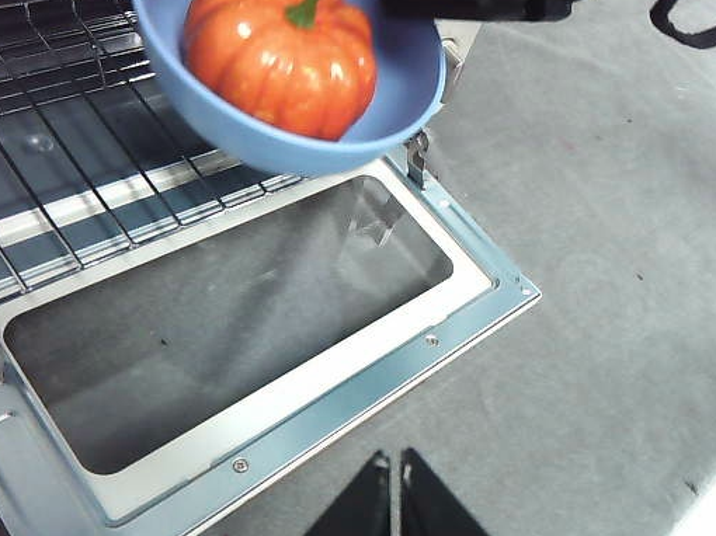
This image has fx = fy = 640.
Q1. How far across, left or right, is the green stem from the jaws (millimetres)? Just the number. Use signs: + is left.
A1. 38

Q2. Camera view: the orange pumpkin left or right of the gripper?
A2. left

Q3. the blue bowl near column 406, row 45 relative to the jaws, all three axes please
[millimetres] Just the number. Positive means left and down and forward.
A3. (-5, -86, 221)

